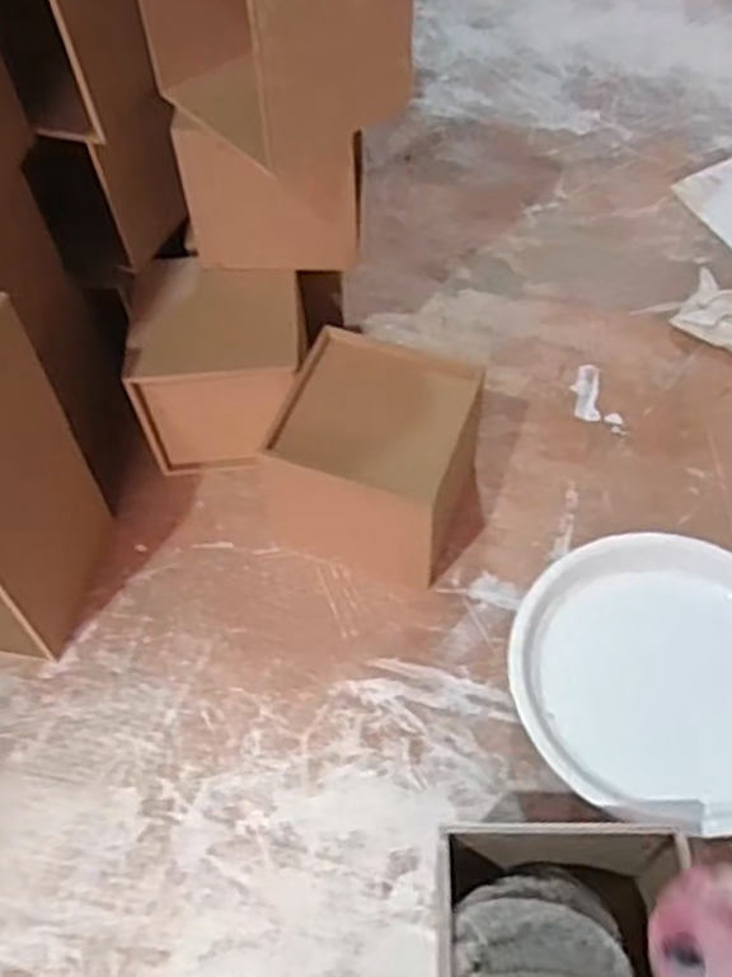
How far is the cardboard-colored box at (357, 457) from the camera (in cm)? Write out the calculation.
Opposite edges: (423, 350), (342, 565)
Physical span ≈ 15.2 cm
Span in pixels = √((423 − 342)² + (565 − 350)²) = 230 px
Focal length ≈ 900 px
Distance = focal length × physical span / span in pixels = 900 × 15.2 / 230 = 59.5 cm
